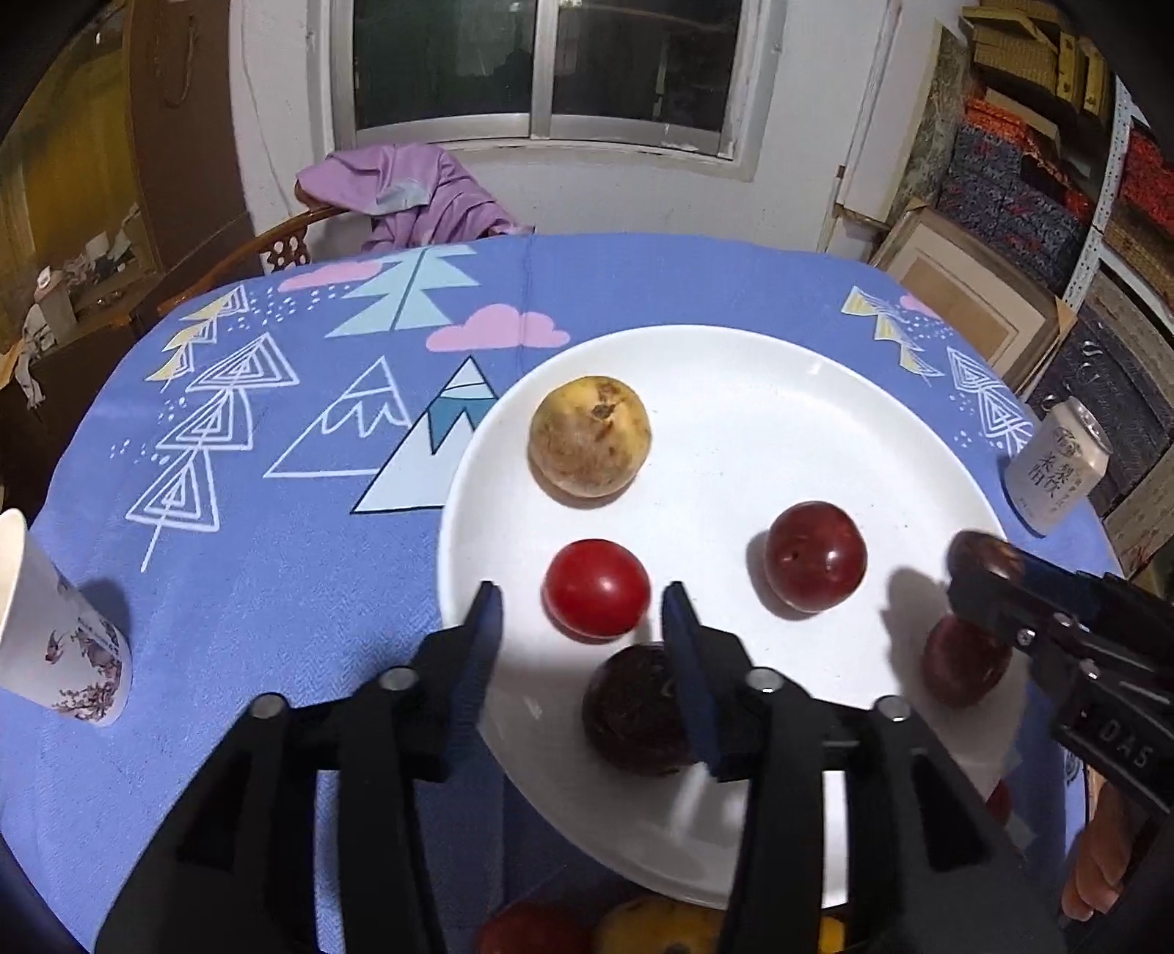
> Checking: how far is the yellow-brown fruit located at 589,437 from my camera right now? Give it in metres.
around 0.155 m
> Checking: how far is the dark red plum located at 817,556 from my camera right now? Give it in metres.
around 0.135 m
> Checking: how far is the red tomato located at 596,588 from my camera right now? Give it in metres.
around 0.122 m
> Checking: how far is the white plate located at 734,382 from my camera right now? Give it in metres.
around 0.222 m
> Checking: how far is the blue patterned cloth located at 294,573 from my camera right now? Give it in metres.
around 0.156 m
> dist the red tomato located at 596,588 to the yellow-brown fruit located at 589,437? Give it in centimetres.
around 5.5 cm
